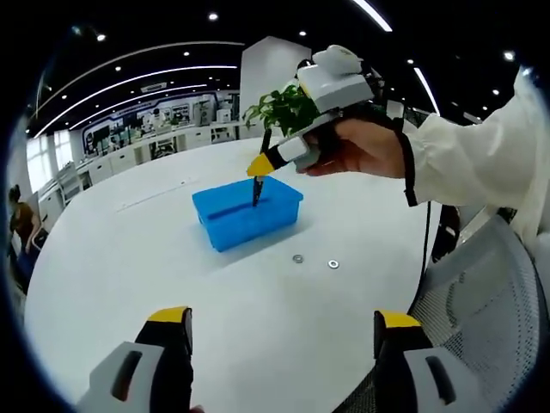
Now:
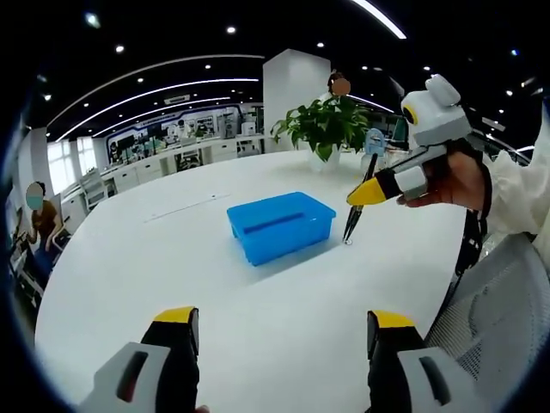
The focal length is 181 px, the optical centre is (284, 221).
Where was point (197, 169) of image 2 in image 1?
[169, 156]
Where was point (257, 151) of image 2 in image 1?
[231, 138]
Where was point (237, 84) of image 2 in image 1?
[215, 71]
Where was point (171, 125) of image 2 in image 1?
[147, 113]
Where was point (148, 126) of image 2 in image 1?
[124, 115]
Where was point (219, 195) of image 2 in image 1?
[189, 182]
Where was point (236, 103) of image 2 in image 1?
[213, 90]
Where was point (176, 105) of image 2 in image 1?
[153, 93]
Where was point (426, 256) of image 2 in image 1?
[400, 241]
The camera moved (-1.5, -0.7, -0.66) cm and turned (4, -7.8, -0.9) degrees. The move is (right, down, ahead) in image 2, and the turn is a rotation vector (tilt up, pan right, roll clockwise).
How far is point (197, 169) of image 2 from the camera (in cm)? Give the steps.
In image 1: (169, 156)
Lens distortion: too large to triangulate
Depth by eye ≈ 88.0 cm
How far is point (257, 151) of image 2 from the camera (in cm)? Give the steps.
In image 1: (231, 138)
Lens distortion: too large to triangulate
Depth by eye ≈ 369.3 cm
